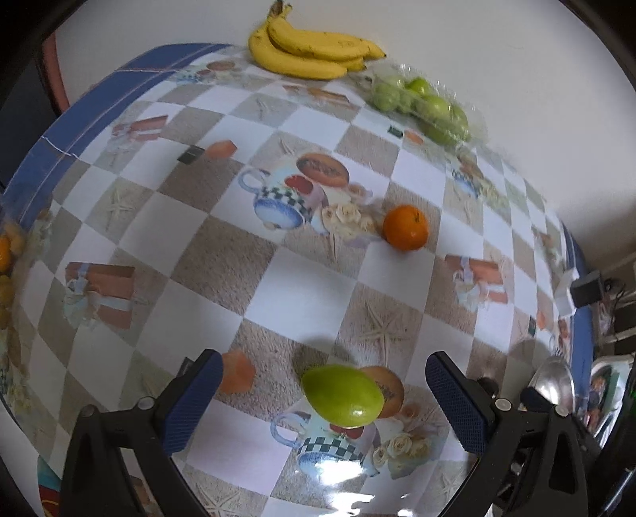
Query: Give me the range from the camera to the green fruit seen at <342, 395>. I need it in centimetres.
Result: 13.2 cm.
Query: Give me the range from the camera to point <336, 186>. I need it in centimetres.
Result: 21.7 cm.
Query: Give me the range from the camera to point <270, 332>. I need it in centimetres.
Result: 16.6 cm.
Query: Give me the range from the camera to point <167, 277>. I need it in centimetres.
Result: 15.9 cm.
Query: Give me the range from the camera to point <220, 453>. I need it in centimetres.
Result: 12.9 cm.
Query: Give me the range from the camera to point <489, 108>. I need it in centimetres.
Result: 27.5 cm.
